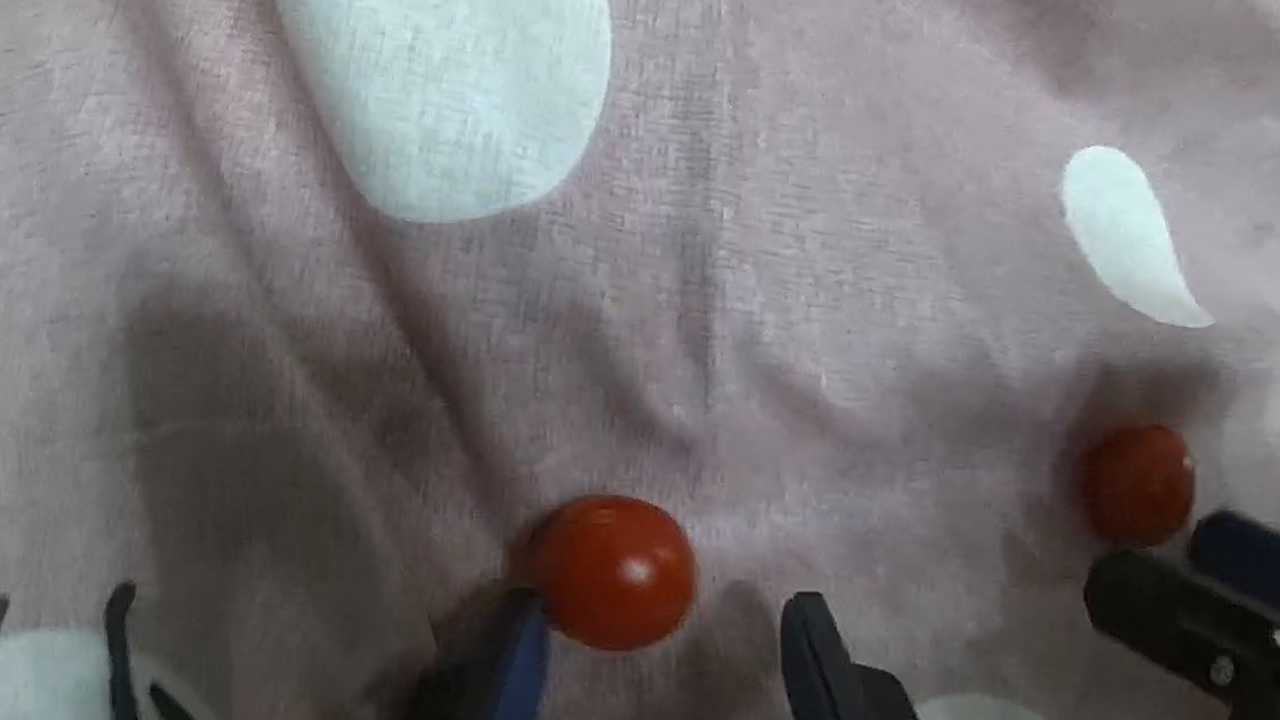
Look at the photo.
Q: Give the 3D distance separating the tomato at column 620, row 571 and the blanket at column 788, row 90.
A: 3.6 inches
Q: What gripper opening do I need for the tomato?
A: 1.0 inches
Q: Give me the range from the camera to the blanket.
A: 4.7 inches
